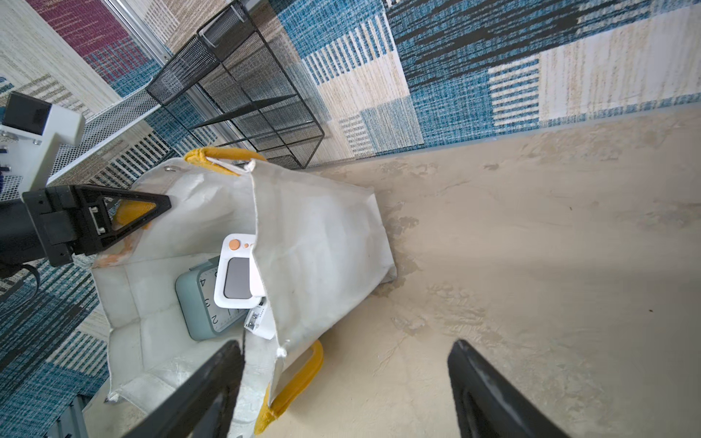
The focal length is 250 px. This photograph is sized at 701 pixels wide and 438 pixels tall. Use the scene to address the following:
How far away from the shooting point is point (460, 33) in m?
0.408

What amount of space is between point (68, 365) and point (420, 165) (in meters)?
0.930

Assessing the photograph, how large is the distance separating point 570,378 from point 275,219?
29.5 cm

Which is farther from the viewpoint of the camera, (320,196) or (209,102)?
(209,102)

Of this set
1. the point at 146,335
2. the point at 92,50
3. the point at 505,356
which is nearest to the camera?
the point at 505,356

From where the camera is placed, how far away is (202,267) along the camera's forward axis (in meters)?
0.370

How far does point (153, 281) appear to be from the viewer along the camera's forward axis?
13.34 inches

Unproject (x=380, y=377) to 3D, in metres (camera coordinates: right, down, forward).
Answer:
(0.041, 0.181, 0.298)

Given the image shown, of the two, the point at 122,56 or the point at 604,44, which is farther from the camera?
the point at 122,56

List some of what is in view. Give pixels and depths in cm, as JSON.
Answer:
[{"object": "white digital clock", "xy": [236, 276], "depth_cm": 35.2}, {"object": "teal dial clock", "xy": [197, 303], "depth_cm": 35.2}]

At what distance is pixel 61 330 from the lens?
57.9 cm

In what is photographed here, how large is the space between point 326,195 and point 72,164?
26.88 inches

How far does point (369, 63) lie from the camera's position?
0.506 meters

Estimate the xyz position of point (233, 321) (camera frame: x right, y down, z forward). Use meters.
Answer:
(-0.176, 0.151, 0.382)

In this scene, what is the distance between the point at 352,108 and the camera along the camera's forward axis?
600 millimetres

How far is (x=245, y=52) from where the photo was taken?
601 mm

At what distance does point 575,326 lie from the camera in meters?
0.243

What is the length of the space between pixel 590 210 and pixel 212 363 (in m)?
0.417
